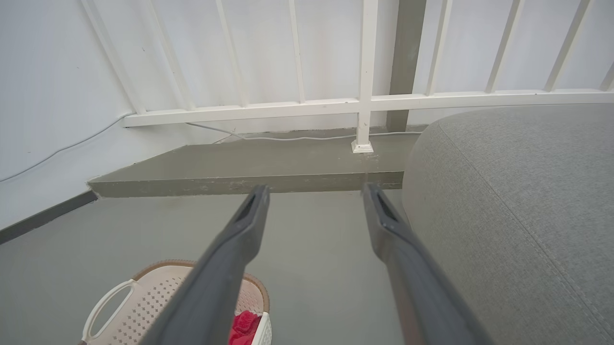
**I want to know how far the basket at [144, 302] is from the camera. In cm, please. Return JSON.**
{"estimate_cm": 42.6}

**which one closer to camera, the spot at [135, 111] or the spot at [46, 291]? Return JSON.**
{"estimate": "spot at [46, 291]"}

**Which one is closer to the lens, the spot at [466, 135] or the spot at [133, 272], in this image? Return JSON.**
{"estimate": "spot at [466, 135]"}

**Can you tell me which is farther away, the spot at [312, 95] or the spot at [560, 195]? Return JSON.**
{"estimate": "spot at [312, 95]"}

